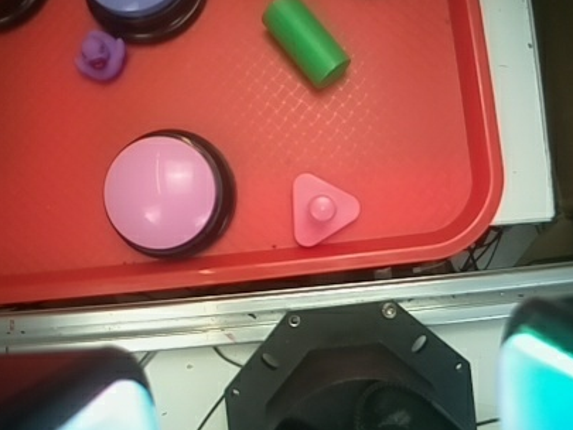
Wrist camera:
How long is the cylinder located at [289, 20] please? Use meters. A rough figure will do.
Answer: I'd say 0.06 m.
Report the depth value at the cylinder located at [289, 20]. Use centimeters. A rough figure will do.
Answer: Its depth is about 29 cm.
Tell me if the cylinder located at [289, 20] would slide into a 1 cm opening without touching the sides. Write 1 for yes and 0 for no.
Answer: 0
